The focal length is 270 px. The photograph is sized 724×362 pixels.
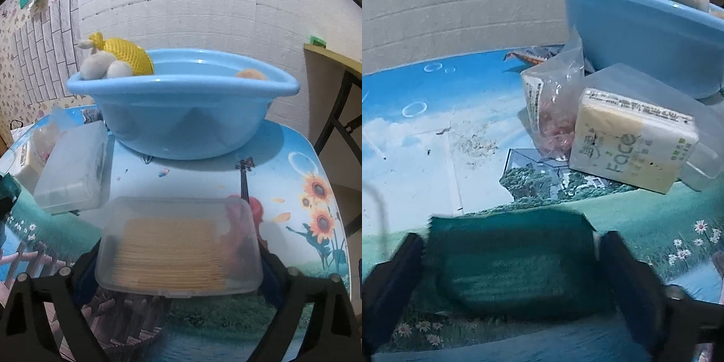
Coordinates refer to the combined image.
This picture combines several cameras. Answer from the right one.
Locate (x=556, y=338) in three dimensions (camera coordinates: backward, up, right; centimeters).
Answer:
(-9.7, -6.4, 0.7)

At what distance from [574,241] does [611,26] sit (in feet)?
0.543

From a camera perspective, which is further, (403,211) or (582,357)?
(403,211)

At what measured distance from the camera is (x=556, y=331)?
0.324 feet

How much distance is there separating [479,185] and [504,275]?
0.059 metres

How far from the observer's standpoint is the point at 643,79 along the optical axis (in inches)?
7.40

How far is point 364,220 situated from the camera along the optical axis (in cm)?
12.3

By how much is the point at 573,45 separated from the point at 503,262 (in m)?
0.137

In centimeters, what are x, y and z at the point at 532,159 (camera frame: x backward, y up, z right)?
(-16.4, 1.3, -0.6)

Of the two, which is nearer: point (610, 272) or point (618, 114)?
point (610, 272)

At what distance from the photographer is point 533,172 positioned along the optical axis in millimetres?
157

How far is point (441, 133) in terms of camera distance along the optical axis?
17.5 cm

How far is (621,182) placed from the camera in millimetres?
152

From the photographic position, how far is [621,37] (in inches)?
7.42

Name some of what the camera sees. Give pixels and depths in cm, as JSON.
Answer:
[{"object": "dark green packet", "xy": [513, 268], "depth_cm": 10.8}]

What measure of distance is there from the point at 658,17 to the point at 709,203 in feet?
0.423

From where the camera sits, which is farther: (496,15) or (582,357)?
(496,15)

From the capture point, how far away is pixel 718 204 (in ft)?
0.491
